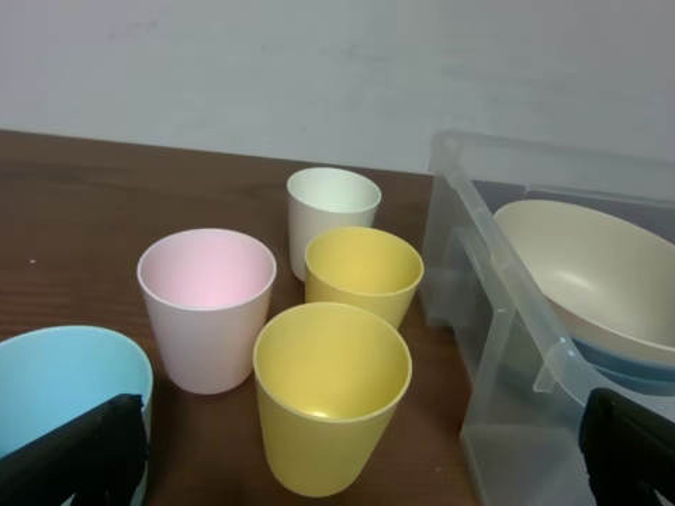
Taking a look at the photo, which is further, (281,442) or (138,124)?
(138,124)

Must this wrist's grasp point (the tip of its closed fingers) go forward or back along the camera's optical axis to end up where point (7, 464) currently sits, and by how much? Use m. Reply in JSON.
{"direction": "back", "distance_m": 0.029}

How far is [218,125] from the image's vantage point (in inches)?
22.46

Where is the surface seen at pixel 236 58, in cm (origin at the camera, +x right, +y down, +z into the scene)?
(-11.6, -22.5, 53.0)

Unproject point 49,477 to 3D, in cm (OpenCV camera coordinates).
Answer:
(-4.3, 3.3, 6.8)

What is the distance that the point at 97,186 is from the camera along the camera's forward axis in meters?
0.481

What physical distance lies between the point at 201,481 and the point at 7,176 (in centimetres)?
40.1

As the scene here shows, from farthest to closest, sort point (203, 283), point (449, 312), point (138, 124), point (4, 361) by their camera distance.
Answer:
1. point (138, 124)
2. point (449, 312)
3. point (203, 283)
4. point (4, 361)

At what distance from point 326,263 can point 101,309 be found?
0.170 meters

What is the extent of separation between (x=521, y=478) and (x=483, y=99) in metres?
0.475

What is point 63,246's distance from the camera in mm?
390

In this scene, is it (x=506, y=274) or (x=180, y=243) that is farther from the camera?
(x=180, y=243)

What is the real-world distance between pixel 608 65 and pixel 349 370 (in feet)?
1.753

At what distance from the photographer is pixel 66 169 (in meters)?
0.499

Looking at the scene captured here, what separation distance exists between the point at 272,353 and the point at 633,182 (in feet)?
1.146

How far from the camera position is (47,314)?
1.068ft

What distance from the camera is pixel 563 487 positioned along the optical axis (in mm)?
191

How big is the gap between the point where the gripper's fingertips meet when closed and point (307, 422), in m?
0.106

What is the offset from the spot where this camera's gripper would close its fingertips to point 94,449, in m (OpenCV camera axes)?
(-0.044, 0.000, -0.016)

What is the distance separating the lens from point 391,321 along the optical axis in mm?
280

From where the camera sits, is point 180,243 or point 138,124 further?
point 138,124

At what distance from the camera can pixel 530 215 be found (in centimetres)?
35.5

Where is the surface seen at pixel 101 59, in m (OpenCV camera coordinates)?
(-0.266, -0.219, 0.524)

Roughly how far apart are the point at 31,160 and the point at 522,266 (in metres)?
0.520

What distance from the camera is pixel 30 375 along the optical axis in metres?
0.208

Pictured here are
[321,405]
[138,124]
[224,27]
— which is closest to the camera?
[321,405]

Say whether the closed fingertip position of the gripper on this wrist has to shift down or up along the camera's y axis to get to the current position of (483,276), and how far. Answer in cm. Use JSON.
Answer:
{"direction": "up", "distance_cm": 2.2}
